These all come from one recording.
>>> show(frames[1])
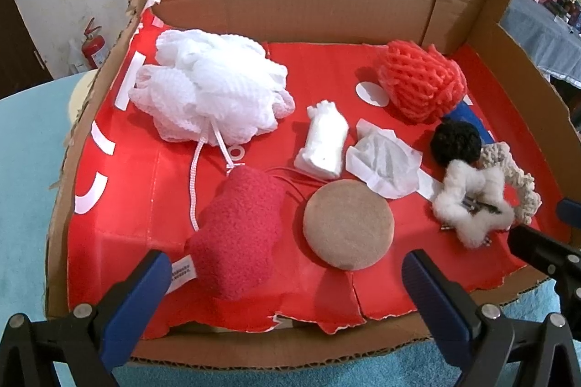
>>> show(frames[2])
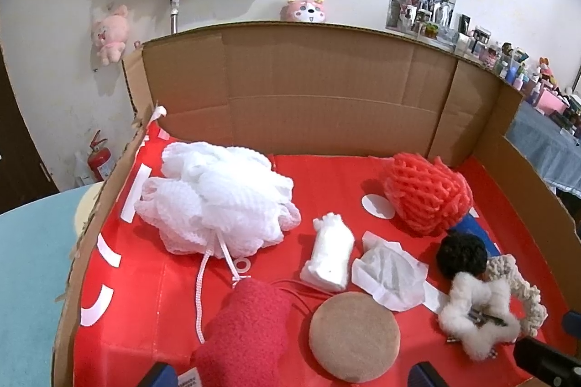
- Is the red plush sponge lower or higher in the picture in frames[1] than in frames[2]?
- higher
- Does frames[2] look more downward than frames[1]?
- no
